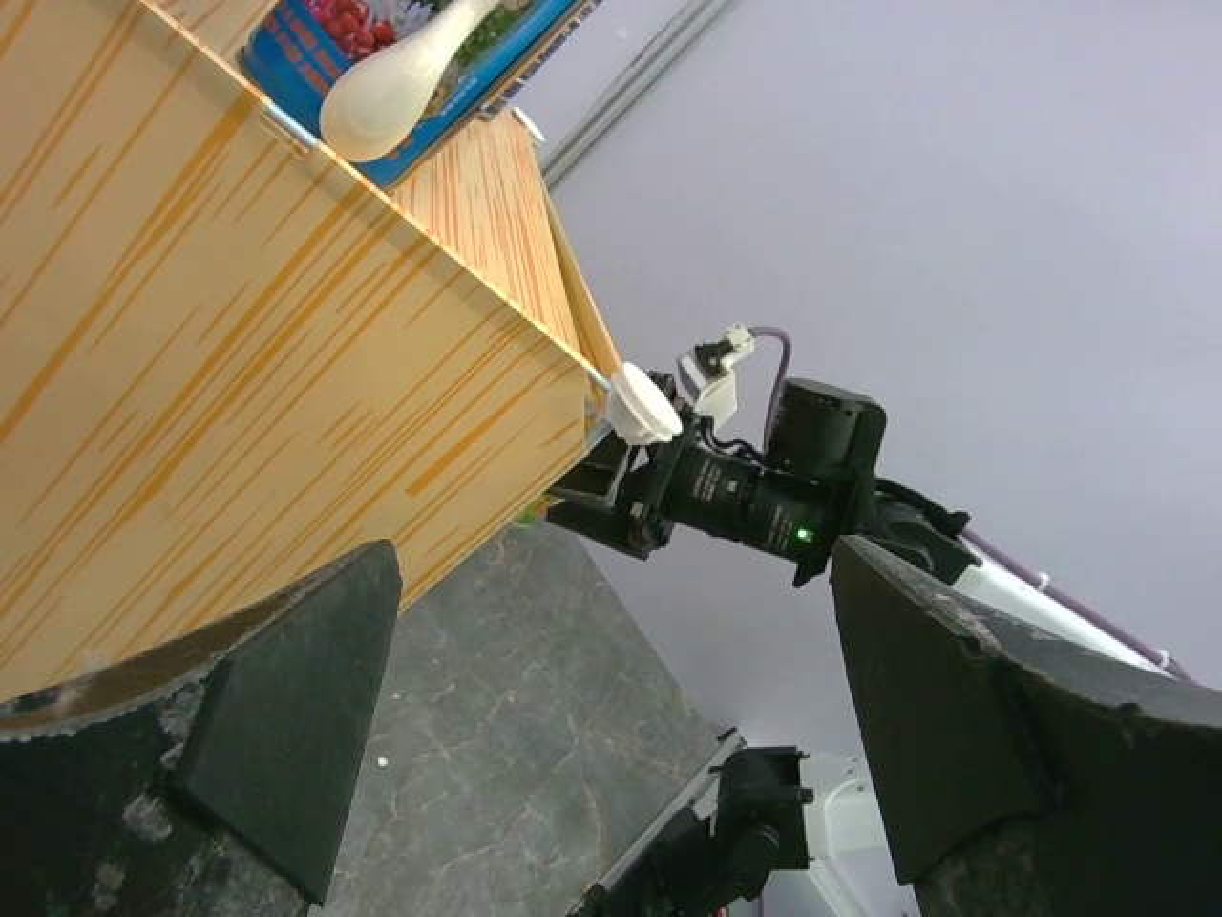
The white corner cap at [638, 411] width? (in inches) Reply in plain English.
Answer:
Around 1.2 inches across.
what is distance of the white corner cap at [638, 411] to the camera
(in inches) Reply in plain English.
Answer:
Its depth is about 11.2 inches.
